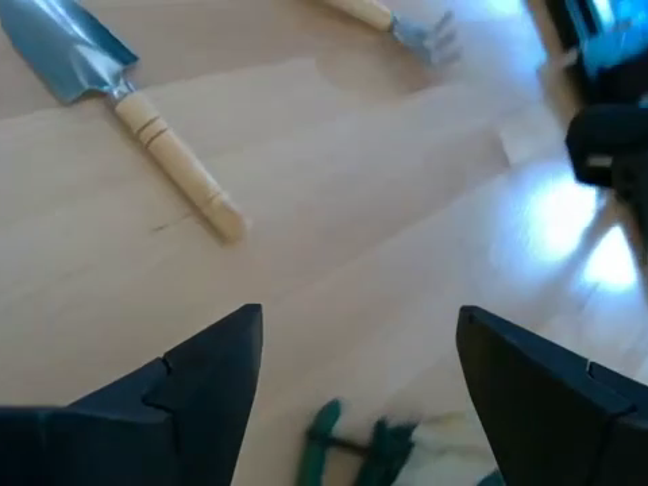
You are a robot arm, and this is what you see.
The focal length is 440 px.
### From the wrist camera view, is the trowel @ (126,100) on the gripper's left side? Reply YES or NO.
YES.

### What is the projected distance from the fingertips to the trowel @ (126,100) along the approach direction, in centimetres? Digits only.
14.5

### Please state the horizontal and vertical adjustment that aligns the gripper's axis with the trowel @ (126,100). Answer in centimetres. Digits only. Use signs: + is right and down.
(-11.2, -5.0)

